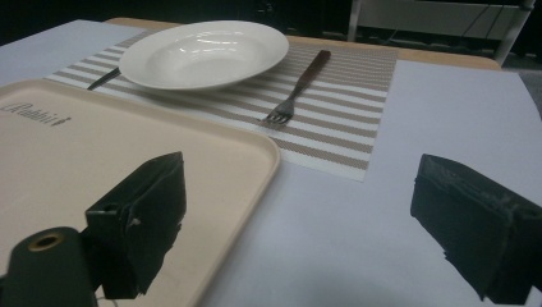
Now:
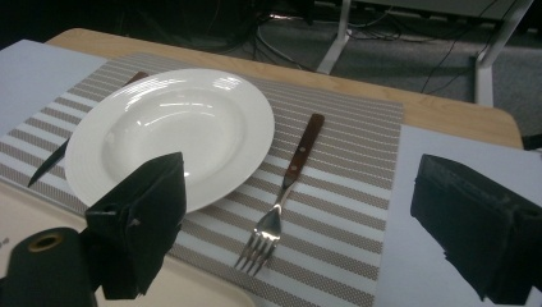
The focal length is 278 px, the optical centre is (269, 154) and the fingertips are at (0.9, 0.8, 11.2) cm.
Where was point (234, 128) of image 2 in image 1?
[255, 55]
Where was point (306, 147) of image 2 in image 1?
[314, 68]
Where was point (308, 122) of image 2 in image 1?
[317, 55]
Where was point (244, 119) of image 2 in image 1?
[264, 47]
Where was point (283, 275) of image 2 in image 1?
[295, 136]
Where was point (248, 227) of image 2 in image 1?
[266, 111]
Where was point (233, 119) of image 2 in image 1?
[255, 50]
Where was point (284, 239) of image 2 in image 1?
[296, 118]
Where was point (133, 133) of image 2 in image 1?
[176, 55]
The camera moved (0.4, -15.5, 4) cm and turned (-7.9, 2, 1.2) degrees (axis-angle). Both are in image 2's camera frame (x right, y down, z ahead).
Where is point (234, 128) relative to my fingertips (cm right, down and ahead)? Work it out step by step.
Same point in image 1: (255, 55)
Lens distortion: small
Without the rotation = (255, 55) rotated by (7.9, -2, -1.2) degrees = (241, 9)
Parallax in y = 9 - 128 = -119 px
Pixels from centre = 9 - 154 = -145 px
Depth = (focal length × move down - pixels from centre × move ahead) / parallax = (278 × (-15.5) - (-145) × 4) / (-119) = (-4309 - (-580)) / (-119) = -3729 / (-119) = 31.3 cm
Right of the camera = (x - centre x) × depth / focal length = (234 - 269) × 31.3 / 278 = -3.9 cm
Down from the camera = (y - centre y) × depth / focal length = (128 - 154) × 31.3 / 278 = -2.9 cm
From the fingertips = (right, down, depth) - fingertips = (-3.9, -2.9, 31.3) - (0.9, 0.8, 11.2) = (-4.8, -3.7, 20.1) cm
Between the fingers? no
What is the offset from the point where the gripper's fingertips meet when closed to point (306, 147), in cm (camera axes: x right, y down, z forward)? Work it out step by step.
Same point in image 1: (314, 68)
Lens distortion: small
Without the rotation = (314, 68) rotated by (7.9, -2, -1.2) degrees = (304, 24)
Parallax in y = 24 - 147 = -123 px
Pixels from centre = 24 - 154 = -130 px
Depth = (focal length × move down - pixels from centre × move ahead) / parallax = (278 × (-15.5) - (-130) × 4) / (-123) = (-4309 - (-520)) / (-123) = -3789 / (-123) = 30.8 cm
Right of the camera = (x - centre x) × depth / focal length = (306 - 269) × 30.8 / 278 = 4.1 cm
Down from the camera = (y - centre y) × depth / focal length = (147 - 154) × 30.8 / 278 = -0.8 cm
From the fingertips = (right, down, depth) - fingertips = (4.1, -0.8, 30.8) - (0.9, 0.8, 11.2) = (3.2, -1.6, 19.6) cm
Between the fingers? no
